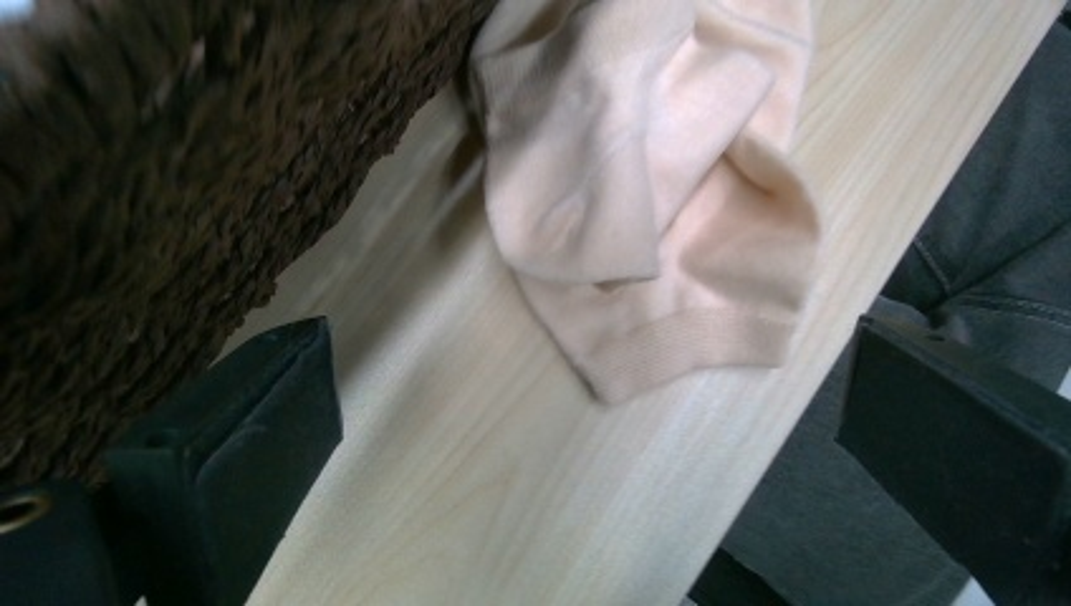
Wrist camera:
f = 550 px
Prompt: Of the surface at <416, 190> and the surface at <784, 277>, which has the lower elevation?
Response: the surface at <416, 190>

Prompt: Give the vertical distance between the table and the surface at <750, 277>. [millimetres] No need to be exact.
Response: roughly 16 millimeters

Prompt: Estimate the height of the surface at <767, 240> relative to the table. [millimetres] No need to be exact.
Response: roughly 18 millimeters

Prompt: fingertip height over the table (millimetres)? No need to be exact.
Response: roughly 56 millimeters

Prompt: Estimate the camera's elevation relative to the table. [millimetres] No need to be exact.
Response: roughly 164 millimeters

